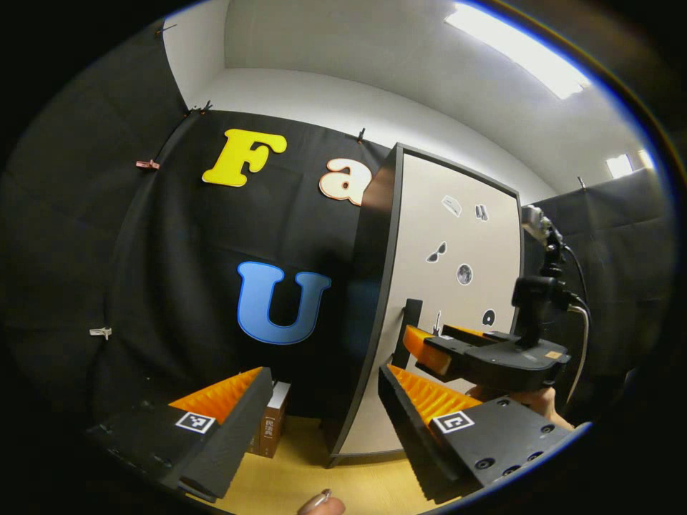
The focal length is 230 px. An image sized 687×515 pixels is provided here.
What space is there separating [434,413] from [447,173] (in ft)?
1.702

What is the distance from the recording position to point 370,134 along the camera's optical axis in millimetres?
1094

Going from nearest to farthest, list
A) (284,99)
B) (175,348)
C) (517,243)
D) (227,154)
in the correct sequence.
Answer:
1. (517,243)
2. (175,348)
3. (227,154)
4. (284,99)

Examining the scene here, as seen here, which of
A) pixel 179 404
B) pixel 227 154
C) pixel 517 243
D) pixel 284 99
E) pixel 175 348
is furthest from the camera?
pixel 284 99

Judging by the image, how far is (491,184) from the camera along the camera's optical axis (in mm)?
476

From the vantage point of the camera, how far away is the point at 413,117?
1.391 m

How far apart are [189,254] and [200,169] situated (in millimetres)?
372

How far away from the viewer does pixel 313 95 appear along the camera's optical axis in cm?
115.4

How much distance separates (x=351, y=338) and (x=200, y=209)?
68.1 cm

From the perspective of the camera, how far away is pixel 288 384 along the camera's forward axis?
0.526 metres

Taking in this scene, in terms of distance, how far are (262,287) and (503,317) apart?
72.2 centimetres

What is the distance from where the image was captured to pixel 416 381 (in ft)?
0.389

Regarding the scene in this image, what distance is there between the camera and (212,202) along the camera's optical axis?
69.3 cm

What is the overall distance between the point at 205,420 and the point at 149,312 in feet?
2.618

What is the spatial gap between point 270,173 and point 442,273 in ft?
2.359

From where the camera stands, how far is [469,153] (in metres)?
1.501

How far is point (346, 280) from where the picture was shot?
0.842 meters

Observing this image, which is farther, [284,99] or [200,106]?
[284,99]

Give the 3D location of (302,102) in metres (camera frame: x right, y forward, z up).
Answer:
(-0.226, 1.102, 1.098)

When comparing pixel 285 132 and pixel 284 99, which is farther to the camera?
pixel 284 99

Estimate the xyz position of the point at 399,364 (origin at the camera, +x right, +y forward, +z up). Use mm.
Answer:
(100, 344, -205)

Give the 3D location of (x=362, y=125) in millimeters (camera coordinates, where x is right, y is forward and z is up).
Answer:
(136, 1198, 925)

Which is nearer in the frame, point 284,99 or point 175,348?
point 175,348
